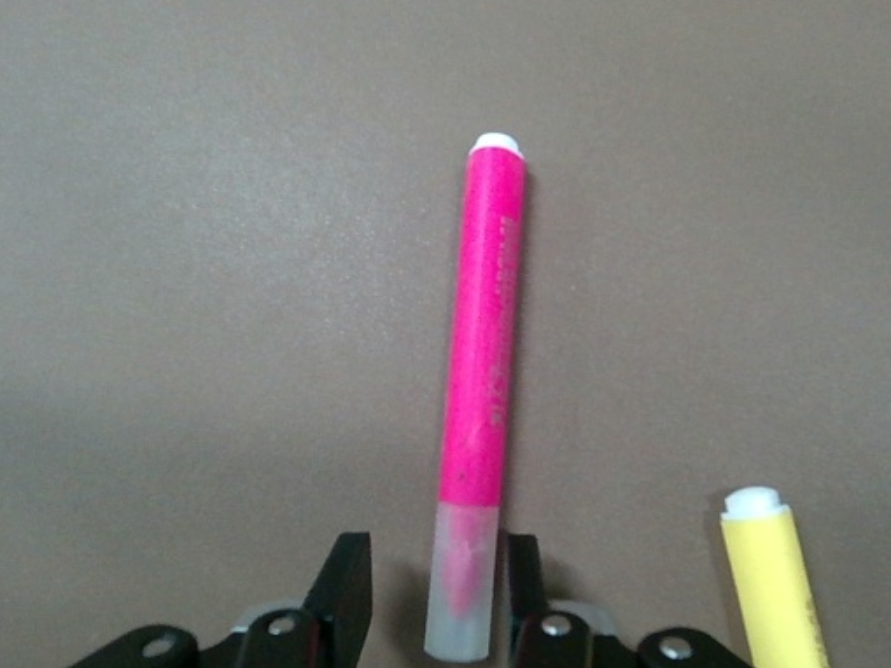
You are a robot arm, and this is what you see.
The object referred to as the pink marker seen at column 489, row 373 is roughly 13.1 cm long.
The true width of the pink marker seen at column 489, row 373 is 1.6 cm.
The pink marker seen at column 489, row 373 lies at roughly 16.7 cm from the camera.
